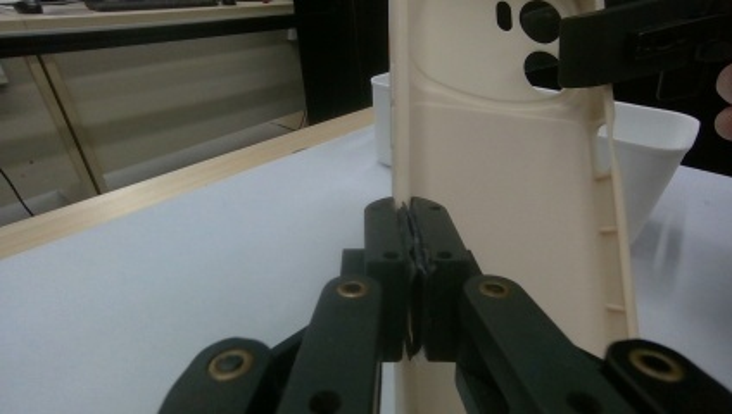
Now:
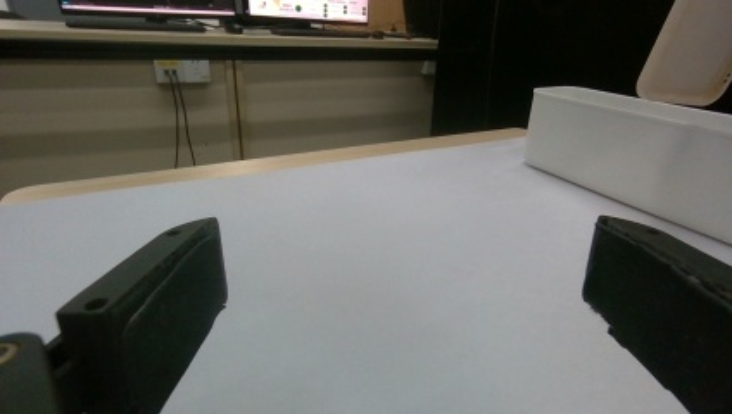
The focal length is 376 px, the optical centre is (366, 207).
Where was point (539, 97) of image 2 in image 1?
[375, 87]
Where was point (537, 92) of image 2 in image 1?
[373, 81]
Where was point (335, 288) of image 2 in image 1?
out of view
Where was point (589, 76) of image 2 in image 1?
hidden
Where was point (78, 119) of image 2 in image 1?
out of view
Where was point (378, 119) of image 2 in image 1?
[249, 98]
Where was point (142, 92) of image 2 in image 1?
out of view
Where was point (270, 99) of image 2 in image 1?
[106, 93]
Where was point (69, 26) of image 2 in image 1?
out of view
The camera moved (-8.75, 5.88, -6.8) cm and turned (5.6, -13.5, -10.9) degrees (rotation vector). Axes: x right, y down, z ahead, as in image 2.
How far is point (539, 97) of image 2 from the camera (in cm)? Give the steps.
Match in image 1: (375, 87)
Lens distortion: small
With the camera's turn undone = (375, 87) rotated by (-5.6, 13.5, 10.9) degrees = (484, 135)
Disparity in x = 484 - 539 = -55 px
Pixels from centre = 484 - 366 = 118 px
Depth = (focal length * move right - pixels from centre * move ahead) / disparity = (376 * (-8.75) - 118 * (-6.8)) / (-55) = (-3290 - (-802.4)) / (-55) = -2487.6 / (-55) = 45.2 cm
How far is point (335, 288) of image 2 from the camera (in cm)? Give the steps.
Match in image 1: out of view, so can't triangulate
Depth by eye: about 25.2 cm
